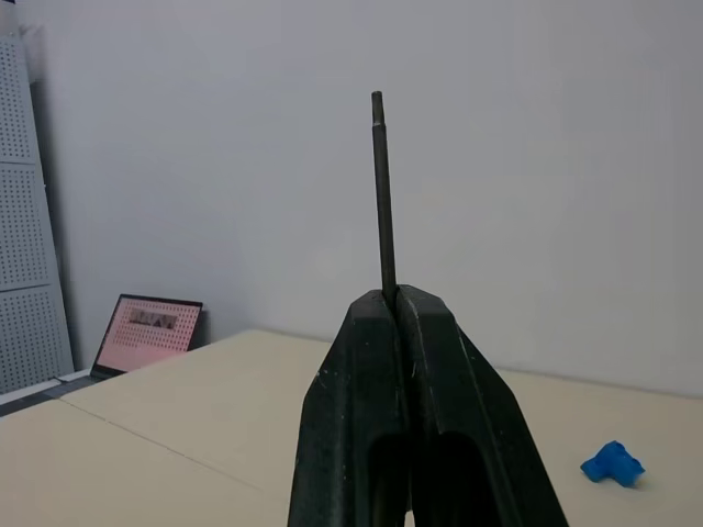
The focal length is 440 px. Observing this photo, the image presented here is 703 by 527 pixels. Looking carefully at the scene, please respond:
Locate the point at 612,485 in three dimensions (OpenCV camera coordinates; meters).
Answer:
(0.255, 0.209, 0.408)

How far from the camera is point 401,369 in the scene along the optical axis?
2.67 inches

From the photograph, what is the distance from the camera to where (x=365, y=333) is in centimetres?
7.4

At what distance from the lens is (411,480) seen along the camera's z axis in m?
0.063

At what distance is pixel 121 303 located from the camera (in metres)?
1.171

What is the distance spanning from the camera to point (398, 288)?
0.096 m

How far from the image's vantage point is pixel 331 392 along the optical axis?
6.5 centimetres

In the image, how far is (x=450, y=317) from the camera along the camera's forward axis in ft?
0.251

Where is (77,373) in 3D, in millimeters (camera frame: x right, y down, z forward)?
(-720, 289, 1155)

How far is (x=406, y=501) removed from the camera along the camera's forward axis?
62mm

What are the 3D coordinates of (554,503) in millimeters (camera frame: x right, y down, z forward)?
(27, 30, 54)

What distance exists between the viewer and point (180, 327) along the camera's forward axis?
1039 millimetres
